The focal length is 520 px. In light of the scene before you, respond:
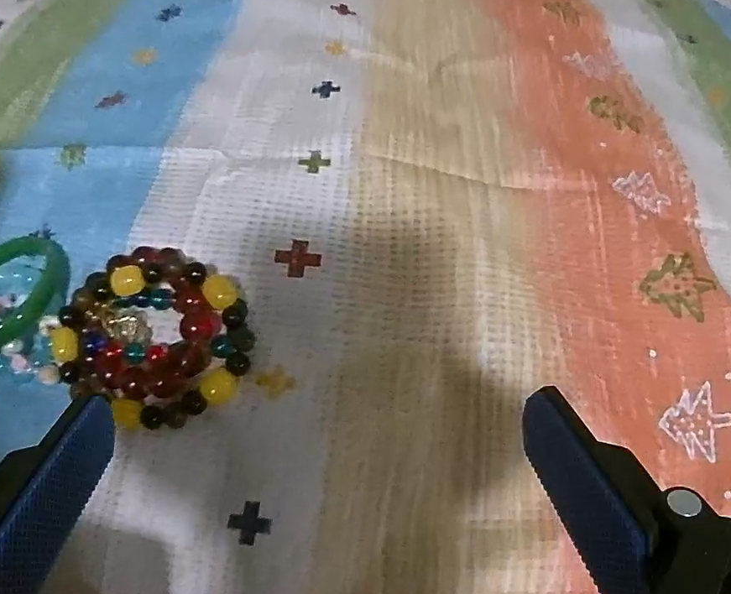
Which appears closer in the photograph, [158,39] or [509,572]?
[509,572]

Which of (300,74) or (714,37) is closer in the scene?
(300,74)

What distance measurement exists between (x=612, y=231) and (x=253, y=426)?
0.641 feet

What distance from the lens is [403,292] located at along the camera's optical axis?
22.2 cm

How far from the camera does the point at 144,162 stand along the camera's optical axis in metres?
0.254

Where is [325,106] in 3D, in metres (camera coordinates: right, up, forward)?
(-0.022, 0.108, 0.278)

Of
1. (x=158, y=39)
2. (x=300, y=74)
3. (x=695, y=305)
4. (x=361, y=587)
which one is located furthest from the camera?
(x=158, y=39)

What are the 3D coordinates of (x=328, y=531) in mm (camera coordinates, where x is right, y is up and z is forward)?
(-12, -82, 168)

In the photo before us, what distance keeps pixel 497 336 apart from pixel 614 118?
18.9cm

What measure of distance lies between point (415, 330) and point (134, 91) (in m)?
0.234

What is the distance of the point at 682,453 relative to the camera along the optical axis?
0.619 feet

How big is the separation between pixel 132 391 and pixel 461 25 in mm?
330

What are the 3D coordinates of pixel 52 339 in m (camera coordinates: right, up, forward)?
(-0.129, -0.020, 0.186)

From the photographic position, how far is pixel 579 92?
30.6 cm

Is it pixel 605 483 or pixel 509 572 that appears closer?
pixel 605 483

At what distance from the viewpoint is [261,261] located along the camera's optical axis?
0.734 feet

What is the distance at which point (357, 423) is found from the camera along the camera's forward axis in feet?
0.624

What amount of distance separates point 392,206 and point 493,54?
0.167 meters

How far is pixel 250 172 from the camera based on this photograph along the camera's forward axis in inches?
9.87

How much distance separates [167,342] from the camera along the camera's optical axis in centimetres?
20.4

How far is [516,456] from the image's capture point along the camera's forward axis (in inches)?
7.35

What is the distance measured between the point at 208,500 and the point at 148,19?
355mm

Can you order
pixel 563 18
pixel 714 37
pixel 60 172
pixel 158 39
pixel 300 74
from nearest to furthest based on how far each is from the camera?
pixel 60 172 < pixel 300 74 < pixel 158 39 < pixel 563 18 < pixel 714 37
